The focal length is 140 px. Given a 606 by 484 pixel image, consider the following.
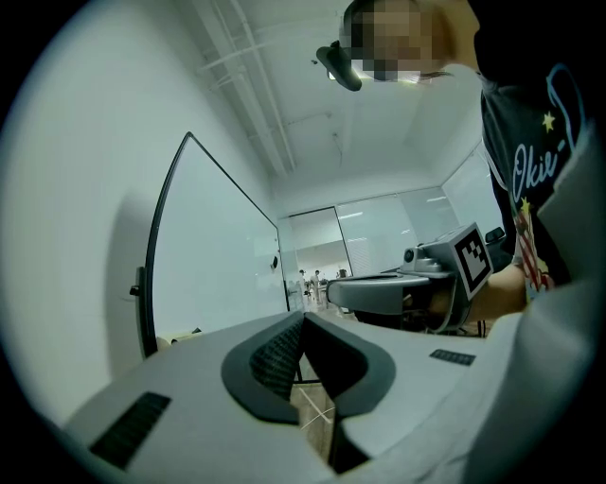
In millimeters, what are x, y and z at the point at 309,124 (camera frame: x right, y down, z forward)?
(123, -2187, 2198)

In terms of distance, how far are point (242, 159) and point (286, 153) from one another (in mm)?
1118

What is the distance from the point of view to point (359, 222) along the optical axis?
249.3 cm

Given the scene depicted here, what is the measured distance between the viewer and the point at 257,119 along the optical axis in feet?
5.676

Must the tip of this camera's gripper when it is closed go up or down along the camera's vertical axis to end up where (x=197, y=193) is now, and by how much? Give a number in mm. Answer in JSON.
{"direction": "up", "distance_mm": 248}

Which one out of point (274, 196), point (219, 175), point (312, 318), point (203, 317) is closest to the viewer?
point (312, 318)

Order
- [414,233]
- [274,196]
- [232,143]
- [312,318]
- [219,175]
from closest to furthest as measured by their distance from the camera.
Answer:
1. [312,318]
2. [219,175]
3. [232,143]
4. [414,233]
5. [274,196]

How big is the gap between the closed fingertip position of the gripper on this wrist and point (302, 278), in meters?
2.548

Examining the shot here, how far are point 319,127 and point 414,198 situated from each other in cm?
237.1

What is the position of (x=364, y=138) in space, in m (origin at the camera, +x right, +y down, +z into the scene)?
(1.353, -2.284, 2.587)

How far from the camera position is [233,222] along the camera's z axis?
73.2cm

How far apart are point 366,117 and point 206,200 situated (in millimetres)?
3209

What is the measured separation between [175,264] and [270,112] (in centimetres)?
261.0

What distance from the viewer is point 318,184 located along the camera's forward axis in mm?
2880

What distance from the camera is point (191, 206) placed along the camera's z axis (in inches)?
17.41

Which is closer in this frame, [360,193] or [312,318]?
[312,318]

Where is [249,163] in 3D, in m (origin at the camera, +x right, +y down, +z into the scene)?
(-0.885, -1.321, 2.123)

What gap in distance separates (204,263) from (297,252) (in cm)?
233.2

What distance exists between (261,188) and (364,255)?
2198 mm

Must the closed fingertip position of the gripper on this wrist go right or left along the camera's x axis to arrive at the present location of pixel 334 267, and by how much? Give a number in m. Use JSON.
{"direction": "right", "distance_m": 0.582}

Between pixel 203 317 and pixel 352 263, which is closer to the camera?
pixel 203 317

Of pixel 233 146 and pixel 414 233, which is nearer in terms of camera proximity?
pixel 233 146

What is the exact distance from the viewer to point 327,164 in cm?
296.9

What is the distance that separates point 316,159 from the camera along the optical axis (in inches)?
117.94

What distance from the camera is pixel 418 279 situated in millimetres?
114

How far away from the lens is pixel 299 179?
9.869 ft

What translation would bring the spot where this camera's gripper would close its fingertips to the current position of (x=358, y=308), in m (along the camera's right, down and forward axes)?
(0.049, 0.015, 0.022)
